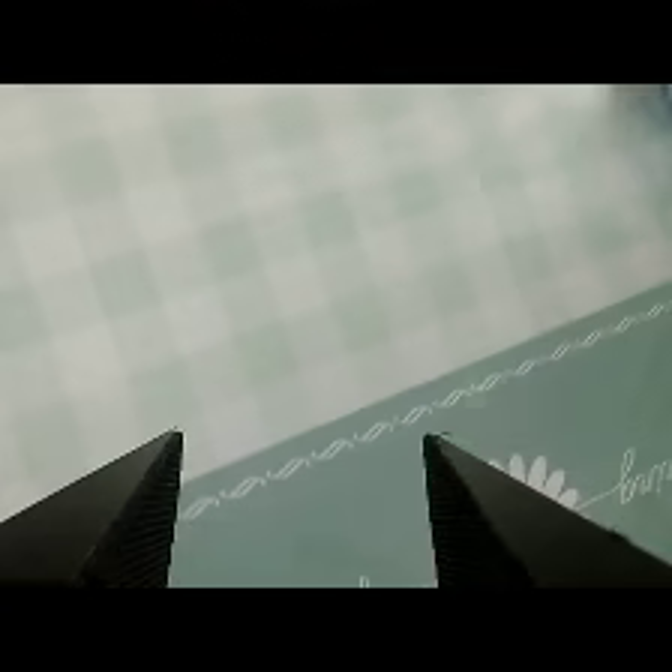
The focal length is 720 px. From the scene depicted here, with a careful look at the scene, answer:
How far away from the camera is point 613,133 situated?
2.005ft

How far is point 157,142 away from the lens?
1.628 ft

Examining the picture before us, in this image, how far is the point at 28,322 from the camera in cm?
46.2

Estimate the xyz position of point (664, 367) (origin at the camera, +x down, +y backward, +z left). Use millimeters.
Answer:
(17, -602, -294)

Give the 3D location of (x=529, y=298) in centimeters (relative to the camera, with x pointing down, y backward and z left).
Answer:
(-3.9, -57.3, -17.2)

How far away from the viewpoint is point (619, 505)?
57.1 centimetres

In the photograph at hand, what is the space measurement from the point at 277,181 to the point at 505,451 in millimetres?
265

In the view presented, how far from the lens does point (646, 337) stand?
0.601 m

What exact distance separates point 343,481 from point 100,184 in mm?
263

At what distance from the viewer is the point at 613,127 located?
0.612 m

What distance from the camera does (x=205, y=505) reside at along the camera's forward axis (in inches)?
18.93

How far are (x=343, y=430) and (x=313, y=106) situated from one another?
239mm

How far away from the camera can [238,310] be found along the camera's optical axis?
0.503 metres

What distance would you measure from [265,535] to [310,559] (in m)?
0.036

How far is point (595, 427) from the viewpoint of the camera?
57.6 cm

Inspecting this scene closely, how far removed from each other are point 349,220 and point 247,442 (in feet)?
0.588

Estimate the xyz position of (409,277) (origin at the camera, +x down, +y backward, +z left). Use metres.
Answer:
(-0.053, -0.544, -0.073)

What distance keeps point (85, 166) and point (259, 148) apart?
12.1 centimetres
